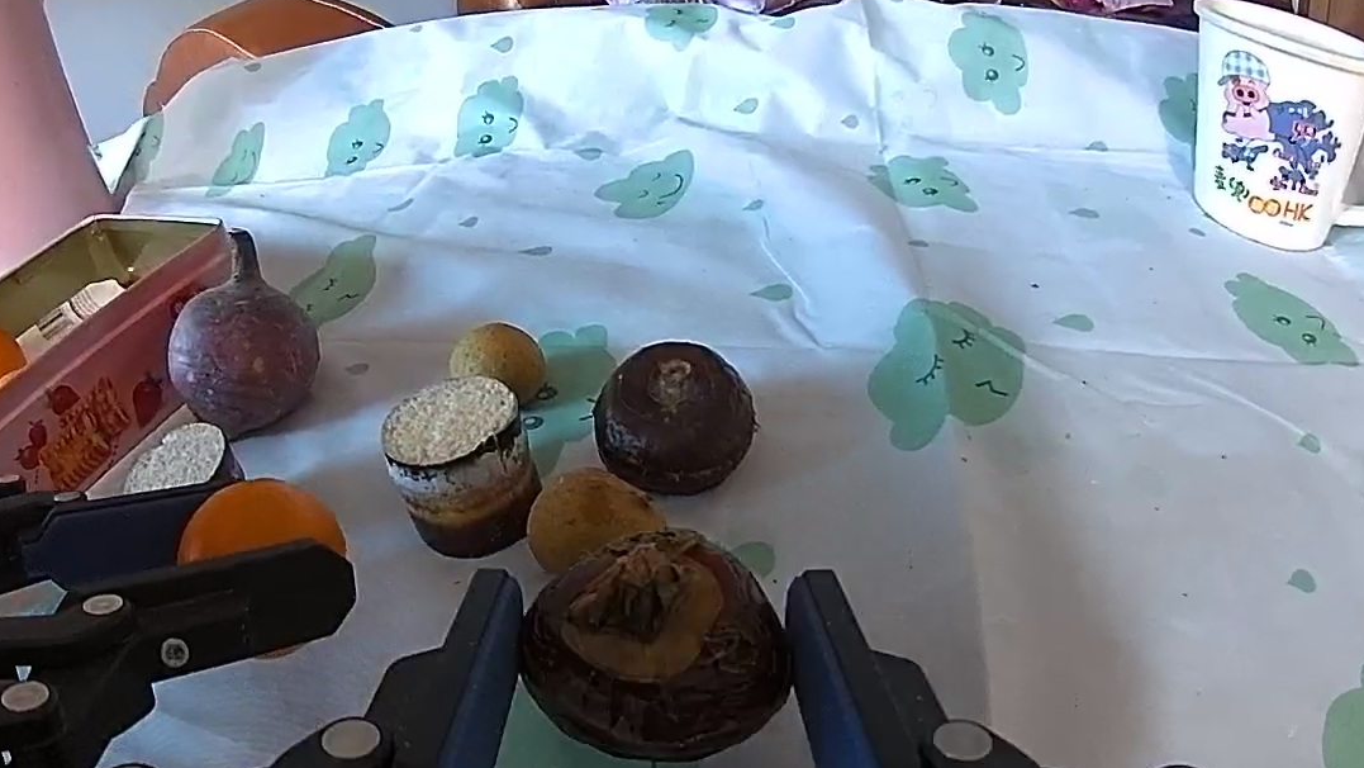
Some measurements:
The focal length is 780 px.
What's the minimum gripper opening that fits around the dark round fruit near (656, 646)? 38 mm.
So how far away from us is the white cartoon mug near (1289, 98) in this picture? 218 mm.
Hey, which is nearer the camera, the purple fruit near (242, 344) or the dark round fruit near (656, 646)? The dark round fruit.
